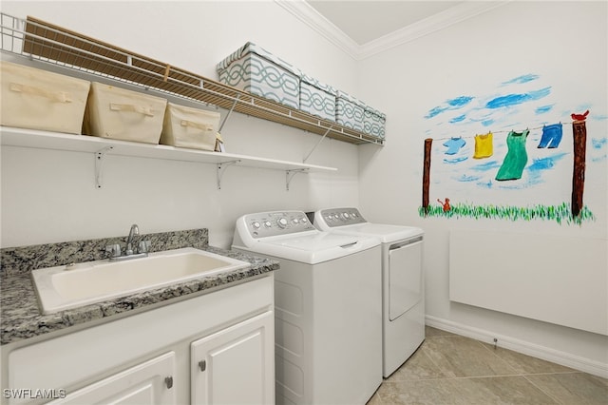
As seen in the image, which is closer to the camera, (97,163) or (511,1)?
(97,163)

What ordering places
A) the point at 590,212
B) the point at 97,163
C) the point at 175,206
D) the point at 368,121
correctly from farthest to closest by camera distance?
the point at 368,121, the point at 590,212, the point at 175,206, the point at 97,163

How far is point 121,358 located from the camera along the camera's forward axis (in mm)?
813

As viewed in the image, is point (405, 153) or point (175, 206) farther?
point (405, 153)

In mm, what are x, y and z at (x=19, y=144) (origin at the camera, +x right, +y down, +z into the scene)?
(-1135, -229, 1107)

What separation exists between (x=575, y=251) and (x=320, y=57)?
2514 mm

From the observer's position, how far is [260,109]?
1805 mm

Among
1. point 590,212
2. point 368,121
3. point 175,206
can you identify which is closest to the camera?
point 175,206

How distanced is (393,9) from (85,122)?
251cm

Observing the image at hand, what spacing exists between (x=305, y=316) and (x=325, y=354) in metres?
0.22

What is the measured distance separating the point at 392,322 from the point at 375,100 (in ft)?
7.28

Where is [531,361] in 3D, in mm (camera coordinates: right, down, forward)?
(1690, 1182, 2062)

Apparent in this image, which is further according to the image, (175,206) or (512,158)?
(512,158)

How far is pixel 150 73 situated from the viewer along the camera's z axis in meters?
1.26

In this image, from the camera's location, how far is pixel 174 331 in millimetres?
932

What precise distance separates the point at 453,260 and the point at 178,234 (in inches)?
86.9

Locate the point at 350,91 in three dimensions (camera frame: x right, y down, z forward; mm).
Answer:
(496, -1192, 2990)

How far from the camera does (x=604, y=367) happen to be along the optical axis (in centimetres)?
188

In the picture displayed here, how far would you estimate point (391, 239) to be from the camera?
6.14ft

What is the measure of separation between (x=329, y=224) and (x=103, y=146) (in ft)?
5.10

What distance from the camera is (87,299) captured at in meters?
0.77

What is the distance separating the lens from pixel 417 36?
267 centimetres

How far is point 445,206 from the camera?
251cm
